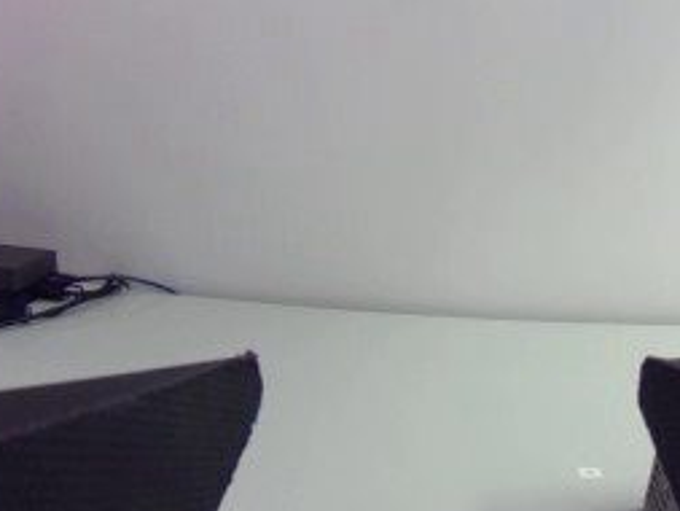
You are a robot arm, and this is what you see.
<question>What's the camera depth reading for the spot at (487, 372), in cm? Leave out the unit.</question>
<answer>62.9</answer>
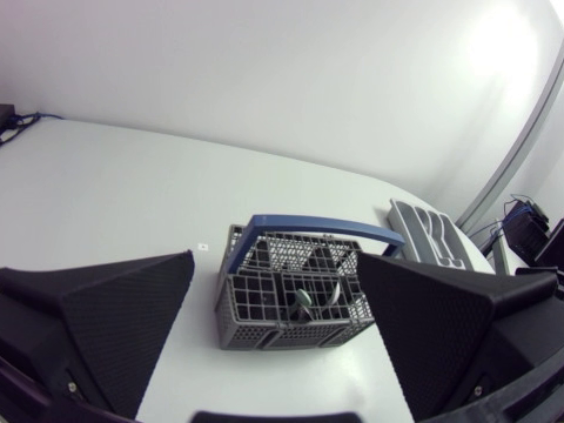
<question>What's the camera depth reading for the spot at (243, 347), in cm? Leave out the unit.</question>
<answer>33.8</answer>
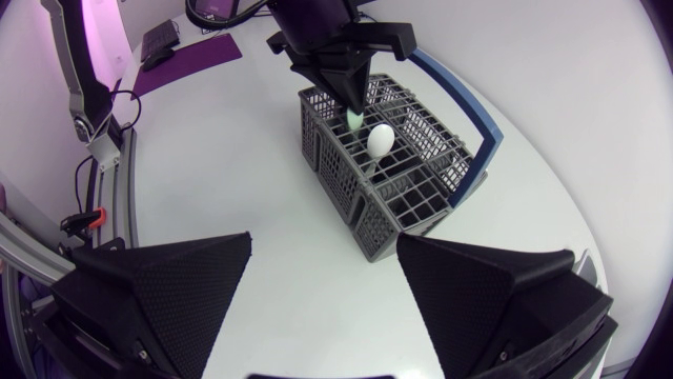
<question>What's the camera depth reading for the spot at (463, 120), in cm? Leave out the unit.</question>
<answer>48.6</answer>
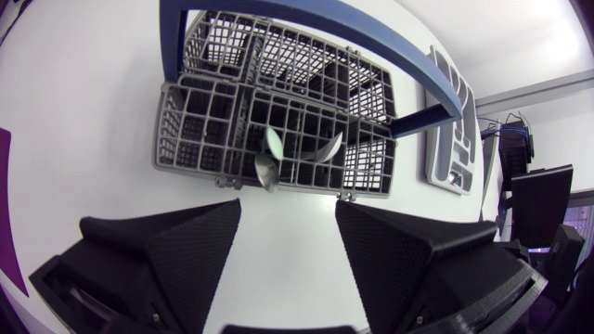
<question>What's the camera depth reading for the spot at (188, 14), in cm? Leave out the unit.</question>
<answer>25.7</answer>
